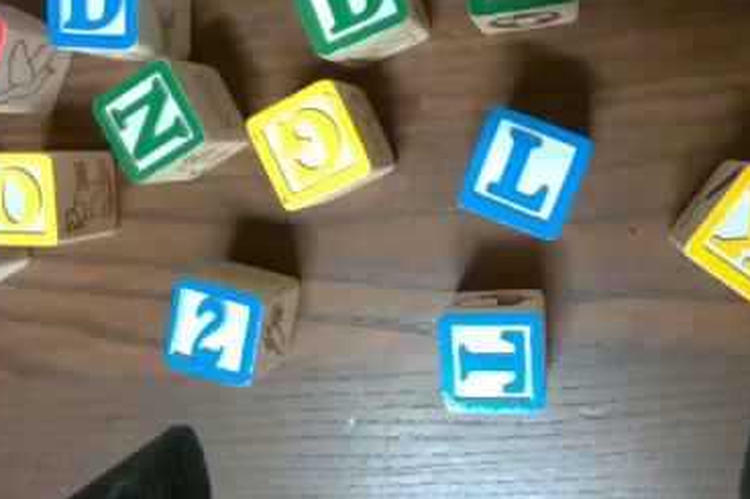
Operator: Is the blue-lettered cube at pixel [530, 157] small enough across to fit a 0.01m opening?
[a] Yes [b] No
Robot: [b]
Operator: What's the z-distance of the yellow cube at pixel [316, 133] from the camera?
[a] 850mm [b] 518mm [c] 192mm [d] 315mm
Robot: [c]
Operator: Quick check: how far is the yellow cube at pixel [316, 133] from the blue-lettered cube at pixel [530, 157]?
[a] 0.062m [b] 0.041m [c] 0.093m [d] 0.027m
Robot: [a]
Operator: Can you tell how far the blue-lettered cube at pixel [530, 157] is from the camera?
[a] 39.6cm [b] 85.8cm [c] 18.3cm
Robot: [c]
